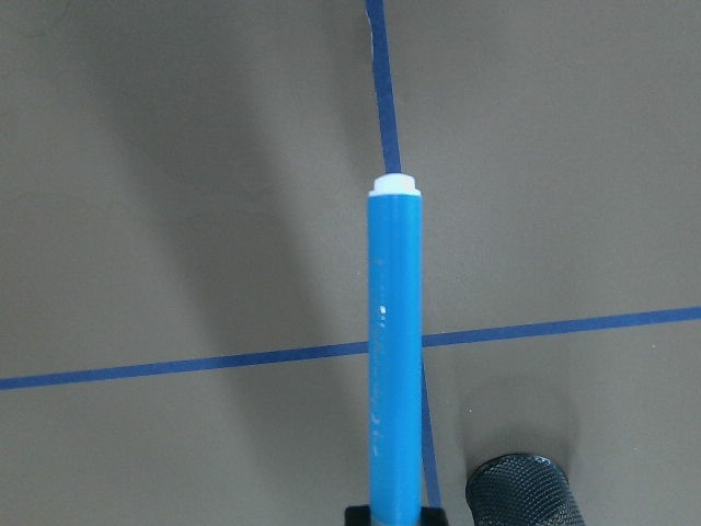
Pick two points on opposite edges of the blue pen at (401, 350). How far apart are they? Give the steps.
True size ≈ 1.3 cm
Opposite edges: (369, 350), (420, 350)
Apparent size = 420 - 369 = 51 px
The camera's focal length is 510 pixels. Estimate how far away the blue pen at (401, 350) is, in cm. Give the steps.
Distance from the camera = focal length × true size / apparent size = 510 × 1.3 / 51 = 13.0 cm
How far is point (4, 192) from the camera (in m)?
0.335
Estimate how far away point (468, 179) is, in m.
0.316
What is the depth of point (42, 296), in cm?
36.5
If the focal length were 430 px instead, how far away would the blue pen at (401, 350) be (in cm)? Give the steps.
Distance from the camera = focal length × true size / apparent size = 430 × 1.3 / 51 = 11.0 cm
